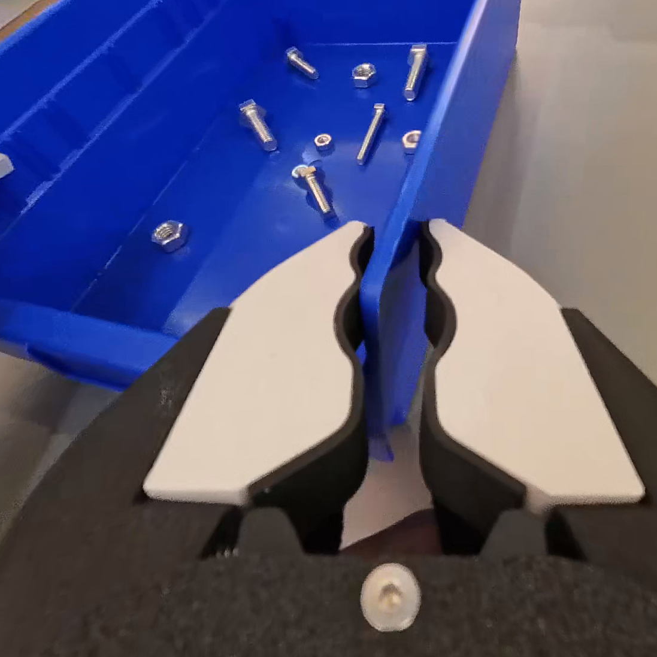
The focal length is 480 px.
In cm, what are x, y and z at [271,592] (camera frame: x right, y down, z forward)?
(-0.5, 2.6, 5.5)

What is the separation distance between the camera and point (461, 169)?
172mm

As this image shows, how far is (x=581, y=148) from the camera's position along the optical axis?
0.225 meters

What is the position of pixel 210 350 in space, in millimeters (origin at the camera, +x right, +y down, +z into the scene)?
(-19, 3, 90)

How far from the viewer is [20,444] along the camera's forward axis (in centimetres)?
24.0

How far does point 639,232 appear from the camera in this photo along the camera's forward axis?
19.3 centimetres

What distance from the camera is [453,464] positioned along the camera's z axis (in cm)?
7.1

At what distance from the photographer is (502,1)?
0.587 feet

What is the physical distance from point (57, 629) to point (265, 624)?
0.023m

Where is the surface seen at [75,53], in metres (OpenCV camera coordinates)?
(-0.124, -0.140, 0.246)

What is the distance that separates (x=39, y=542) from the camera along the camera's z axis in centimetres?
6.7

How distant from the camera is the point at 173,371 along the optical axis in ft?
0.284

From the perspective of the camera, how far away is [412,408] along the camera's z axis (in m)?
0.189
